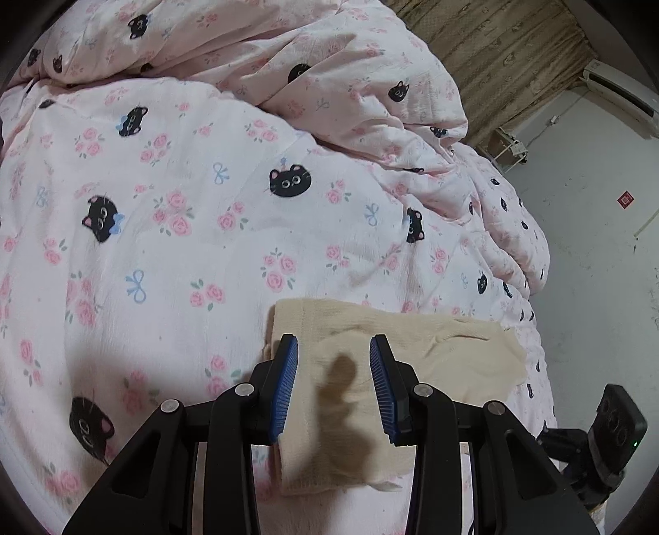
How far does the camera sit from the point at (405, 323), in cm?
19.6 centimeters
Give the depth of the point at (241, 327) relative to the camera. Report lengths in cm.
13.0 centimeters
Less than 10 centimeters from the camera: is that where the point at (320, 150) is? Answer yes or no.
no
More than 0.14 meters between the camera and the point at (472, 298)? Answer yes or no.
yes
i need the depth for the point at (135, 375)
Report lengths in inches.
3.4 inches
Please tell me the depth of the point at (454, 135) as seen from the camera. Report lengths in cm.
30.4 centimeters
